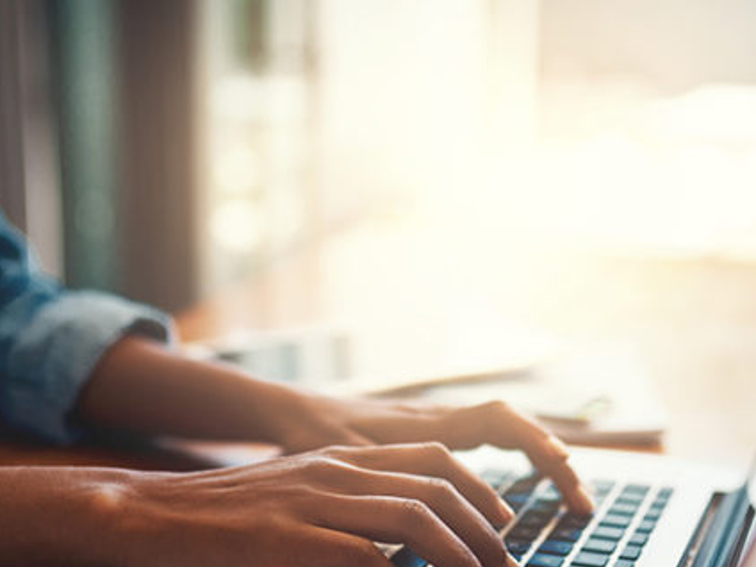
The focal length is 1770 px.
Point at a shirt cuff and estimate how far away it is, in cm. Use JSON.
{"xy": [70, 355], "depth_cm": 107.0}
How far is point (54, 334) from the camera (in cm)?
108.5
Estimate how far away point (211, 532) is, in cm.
76.2
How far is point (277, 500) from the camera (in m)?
0.773
